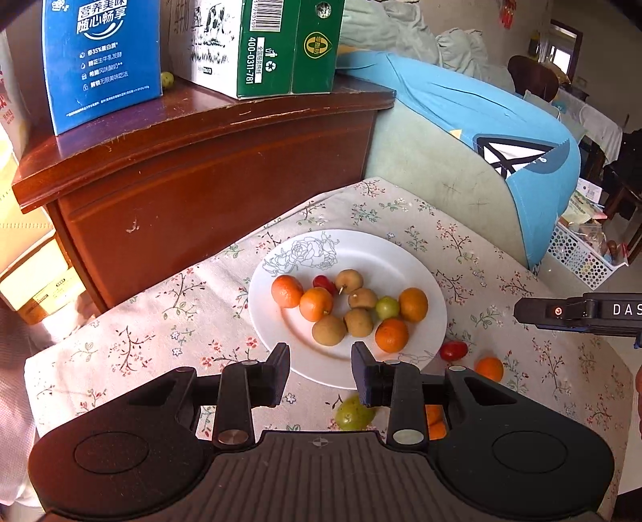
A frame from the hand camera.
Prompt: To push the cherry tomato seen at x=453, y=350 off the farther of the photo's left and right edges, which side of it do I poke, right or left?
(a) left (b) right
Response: b

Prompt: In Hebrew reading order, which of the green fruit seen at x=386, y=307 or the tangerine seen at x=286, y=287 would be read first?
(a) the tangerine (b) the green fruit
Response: b

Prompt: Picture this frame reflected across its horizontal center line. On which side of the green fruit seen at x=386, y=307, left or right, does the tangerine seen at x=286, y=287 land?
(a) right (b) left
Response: b

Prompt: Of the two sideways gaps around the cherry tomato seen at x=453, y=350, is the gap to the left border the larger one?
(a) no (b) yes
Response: b

